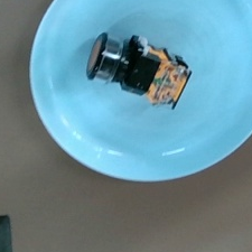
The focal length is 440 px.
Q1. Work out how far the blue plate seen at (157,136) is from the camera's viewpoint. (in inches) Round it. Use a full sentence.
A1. From where the picture was taken, the blue plate seen at (157,136) is about 14 inches away.

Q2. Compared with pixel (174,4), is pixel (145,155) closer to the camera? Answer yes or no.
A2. no

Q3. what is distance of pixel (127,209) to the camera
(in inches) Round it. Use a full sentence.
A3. Measured from the camera, pixel (127,209) is 16 inches away.

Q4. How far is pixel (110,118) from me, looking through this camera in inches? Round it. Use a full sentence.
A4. In this image, the depth of pixel (110,118) is roughly 14 inches.

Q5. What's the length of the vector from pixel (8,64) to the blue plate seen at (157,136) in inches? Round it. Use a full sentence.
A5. From pixel (8,64) to the blue plate seen at (157,136) it is 5 inches.

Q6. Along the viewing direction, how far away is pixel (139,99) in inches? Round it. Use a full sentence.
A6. Measured from the camera, pixel (139,99) is 13 inches away.

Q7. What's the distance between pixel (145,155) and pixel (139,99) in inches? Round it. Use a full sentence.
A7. The straight-line distance between pixel (145,155) and pixel (139,99) is 2 inches.

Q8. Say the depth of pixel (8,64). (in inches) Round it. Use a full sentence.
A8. Seen from the camera, pixel (8,64) lies at a depth of 13 inches.

